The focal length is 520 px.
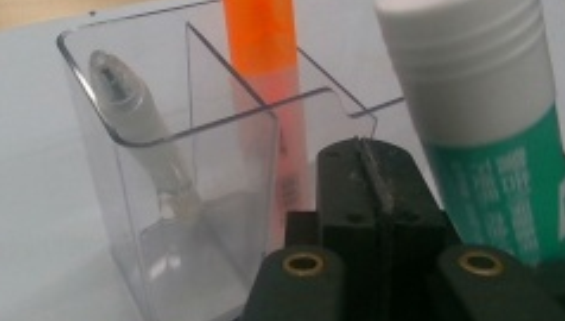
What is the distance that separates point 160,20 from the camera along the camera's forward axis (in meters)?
0.175

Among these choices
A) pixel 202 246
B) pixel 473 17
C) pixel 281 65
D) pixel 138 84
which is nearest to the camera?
pixel 473 17

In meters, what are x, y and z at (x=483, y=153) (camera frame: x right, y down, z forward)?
(0.036, -0.001, 0.091)

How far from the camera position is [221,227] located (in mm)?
165

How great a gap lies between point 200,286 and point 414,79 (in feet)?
0.395

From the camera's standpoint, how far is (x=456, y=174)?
9.6 centimetres

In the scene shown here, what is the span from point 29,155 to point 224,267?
0.141 metres

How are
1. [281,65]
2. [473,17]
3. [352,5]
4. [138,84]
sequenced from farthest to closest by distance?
[352,5] > [281,65] > [138,84] > [473,17]

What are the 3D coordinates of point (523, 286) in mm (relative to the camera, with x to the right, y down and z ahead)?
(30, 16, 62)

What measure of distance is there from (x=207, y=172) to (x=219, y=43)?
65 millimetres

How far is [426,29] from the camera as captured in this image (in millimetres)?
82

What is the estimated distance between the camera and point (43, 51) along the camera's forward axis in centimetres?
33.2

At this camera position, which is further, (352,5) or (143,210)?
(352,5)

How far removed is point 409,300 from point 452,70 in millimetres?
38

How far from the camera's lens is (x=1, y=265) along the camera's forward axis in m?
0.217

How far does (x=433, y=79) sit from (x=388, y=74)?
13.6cm

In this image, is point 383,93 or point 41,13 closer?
point 383,93

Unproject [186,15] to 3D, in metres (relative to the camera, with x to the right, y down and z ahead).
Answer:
(-0.033, -0.049, 0.179)

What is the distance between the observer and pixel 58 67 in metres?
0.321

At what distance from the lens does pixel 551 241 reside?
0.322 feet

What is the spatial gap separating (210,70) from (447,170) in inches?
4.07

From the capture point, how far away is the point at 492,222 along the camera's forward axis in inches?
3.80

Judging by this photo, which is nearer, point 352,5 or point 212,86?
point 212,86
